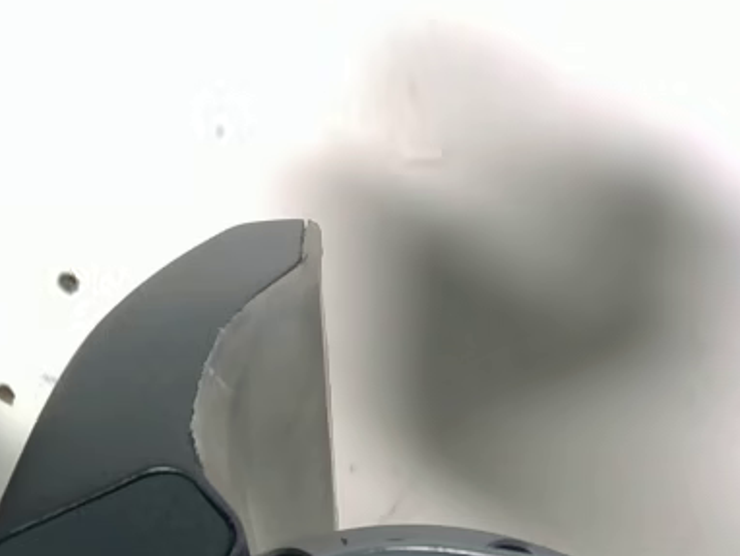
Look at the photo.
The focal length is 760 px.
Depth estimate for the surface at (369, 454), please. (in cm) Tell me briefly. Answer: Roughly 29.0 centimetres.
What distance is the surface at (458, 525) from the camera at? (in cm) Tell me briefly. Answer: Its depth is about 29.8 centimetres.
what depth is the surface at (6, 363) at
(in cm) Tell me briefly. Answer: Looks like 29.9 centimetres.
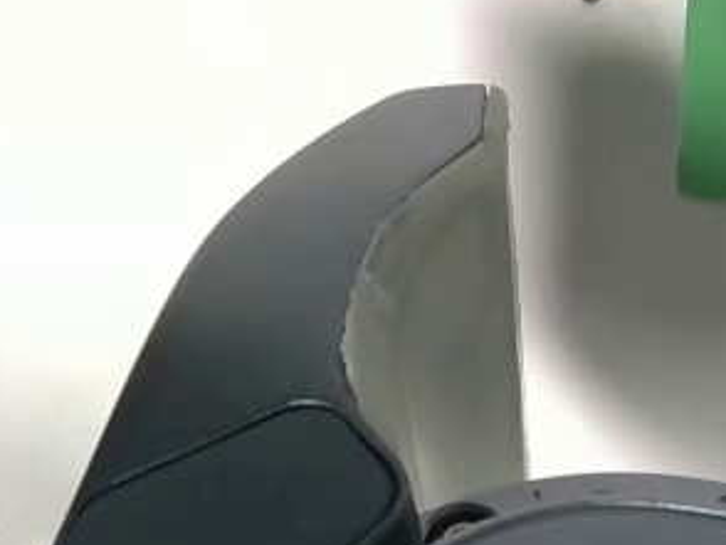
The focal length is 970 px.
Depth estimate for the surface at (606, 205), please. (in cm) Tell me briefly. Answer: Roughly 19.8 centimetres.
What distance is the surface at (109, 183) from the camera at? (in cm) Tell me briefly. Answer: Its depth is about 25.5 centimetres.
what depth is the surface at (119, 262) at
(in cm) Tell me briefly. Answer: Looks like 27.0 centimetres.
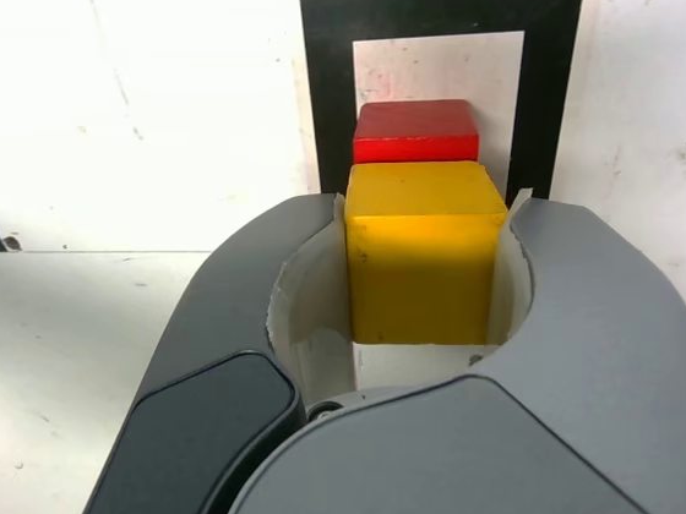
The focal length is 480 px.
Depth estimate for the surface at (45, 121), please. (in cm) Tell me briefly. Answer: Roughly 20.4 centimetres.
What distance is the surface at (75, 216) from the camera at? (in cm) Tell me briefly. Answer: Its depth is about 23.1 centimetres.
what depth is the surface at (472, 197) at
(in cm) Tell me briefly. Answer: Looks like 11.7 centimetres.
